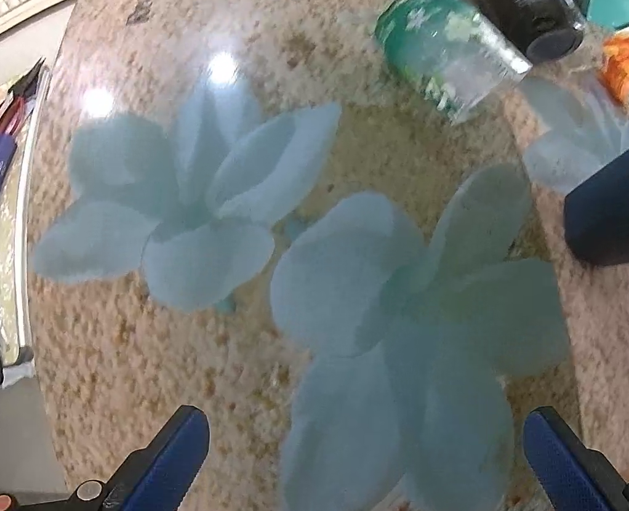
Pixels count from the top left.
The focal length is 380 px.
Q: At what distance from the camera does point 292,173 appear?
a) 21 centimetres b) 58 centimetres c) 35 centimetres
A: a
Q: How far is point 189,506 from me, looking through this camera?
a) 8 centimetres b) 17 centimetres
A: b
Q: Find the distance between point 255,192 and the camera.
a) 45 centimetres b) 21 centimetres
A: b
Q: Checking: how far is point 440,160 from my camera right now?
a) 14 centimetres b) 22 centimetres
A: b
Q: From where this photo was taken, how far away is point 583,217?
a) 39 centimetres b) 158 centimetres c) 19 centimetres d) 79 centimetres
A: c
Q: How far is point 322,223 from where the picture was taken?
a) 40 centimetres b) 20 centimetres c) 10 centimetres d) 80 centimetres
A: b
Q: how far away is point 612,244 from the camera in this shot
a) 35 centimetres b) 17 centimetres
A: b
